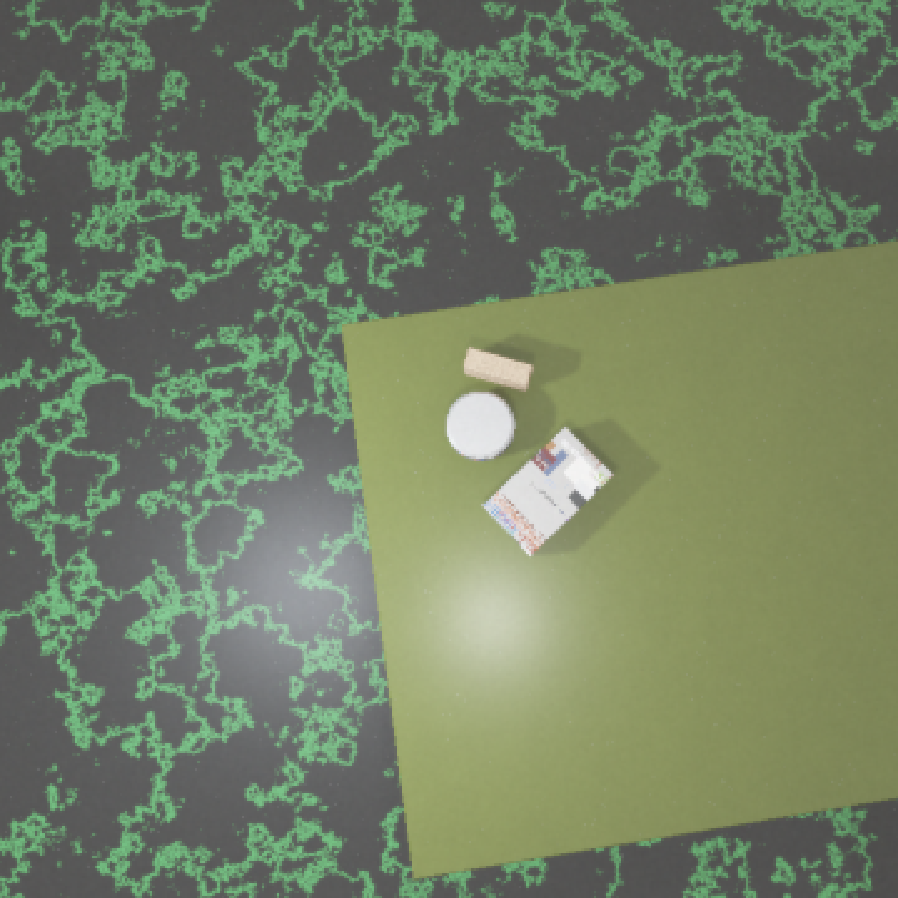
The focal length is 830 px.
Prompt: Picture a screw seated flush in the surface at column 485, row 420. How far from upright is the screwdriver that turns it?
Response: about 0°

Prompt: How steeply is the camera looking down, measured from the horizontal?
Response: about 80°

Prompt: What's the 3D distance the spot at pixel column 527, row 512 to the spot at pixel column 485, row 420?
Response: about 13 centimeters

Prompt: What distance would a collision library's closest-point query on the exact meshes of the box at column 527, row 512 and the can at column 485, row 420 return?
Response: about 3 centimeters

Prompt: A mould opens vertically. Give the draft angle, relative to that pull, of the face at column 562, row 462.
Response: about 90°

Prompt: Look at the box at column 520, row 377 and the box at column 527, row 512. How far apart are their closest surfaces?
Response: about 7 centimeters

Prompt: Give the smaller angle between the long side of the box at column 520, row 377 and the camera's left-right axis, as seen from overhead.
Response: about 17°

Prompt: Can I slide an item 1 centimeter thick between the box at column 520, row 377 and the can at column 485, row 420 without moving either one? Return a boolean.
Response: true

